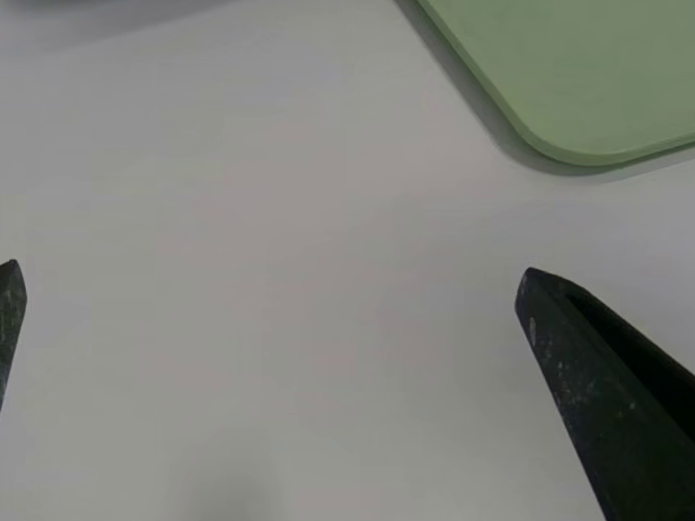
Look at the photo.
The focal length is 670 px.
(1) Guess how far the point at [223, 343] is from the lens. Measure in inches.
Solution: 11.0 in
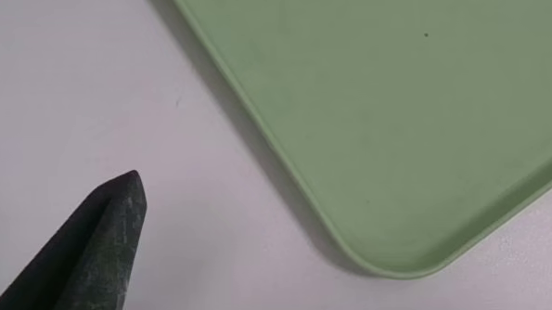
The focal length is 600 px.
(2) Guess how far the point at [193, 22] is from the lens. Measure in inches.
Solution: 10.1 in
